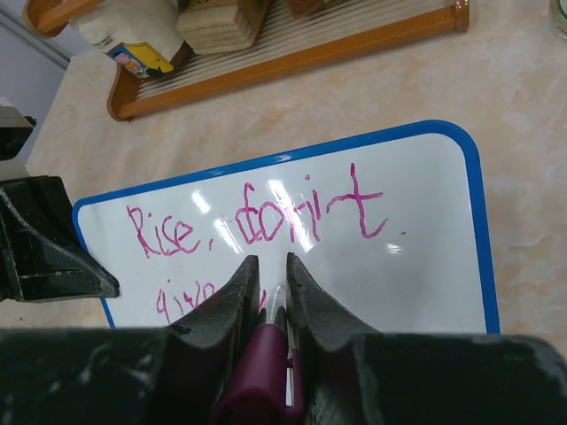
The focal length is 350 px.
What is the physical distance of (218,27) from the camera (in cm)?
42.8

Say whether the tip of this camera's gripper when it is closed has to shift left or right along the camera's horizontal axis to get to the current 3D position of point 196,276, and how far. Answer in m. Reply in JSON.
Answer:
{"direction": "left", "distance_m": 0.059}

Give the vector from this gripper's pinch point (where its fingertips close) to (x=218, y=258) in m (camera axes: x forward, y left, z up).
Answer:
(0.085, 0.040, -0.009)

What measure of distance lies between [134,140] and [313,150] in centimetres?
43.1

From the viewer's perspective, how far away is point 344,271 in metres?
0.20

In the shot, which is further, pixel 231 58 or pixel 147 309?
pixel 231 58

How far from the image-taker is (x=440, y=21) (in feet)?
1.06

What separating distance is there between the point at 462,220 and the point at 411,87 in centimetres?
22.3

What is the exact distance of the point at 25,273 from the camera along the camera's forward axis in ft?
0.93

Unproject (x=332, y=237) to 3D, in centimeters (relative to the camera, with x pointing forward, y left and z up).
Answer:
(19.4, -2.7, -1.2)

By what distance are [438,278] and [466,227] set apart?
0.099 ft

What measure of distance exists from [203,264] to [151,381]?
8.52 inches

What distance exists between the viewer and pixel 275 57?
436 mm

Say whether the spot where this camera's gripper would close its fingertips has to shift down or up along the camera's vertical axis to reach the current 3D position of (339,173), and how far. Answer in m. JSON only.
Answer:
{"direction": "up", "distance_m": 0.042}

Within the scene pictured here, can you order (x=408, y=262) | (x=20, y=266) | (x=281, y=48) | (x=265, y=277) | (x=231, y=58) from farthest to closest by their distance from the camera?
(x=231, y=58) → (x=281, y=48) → (x=20, y=266) → (x=408, y=262) → (x=265, y=277)

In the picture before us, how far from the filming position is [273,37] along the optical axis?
45.3cm

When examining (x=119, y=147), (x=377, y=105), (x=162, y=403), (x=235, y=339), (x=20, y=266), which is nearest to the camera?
(x=162, y=403)

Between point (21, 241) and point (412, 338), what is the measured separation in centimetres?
33.6

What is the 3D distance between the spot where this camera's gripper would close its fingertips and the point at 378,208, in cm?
6.5

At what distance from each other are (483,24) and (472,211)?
26.5cm

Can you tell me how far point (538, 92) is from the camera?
0.930 ft

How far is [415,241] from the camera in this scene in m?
0.17

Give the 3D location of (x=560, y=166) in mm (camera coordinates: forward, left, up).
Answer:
(259, -209, 37)

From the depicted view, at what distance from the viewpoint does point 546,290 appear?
23.8 centimetres

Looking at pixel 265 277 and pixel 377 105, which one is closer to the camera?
pixel 265 277

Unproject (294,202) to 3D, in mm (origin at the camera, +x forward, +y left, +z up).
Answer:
(199, -6, 7)
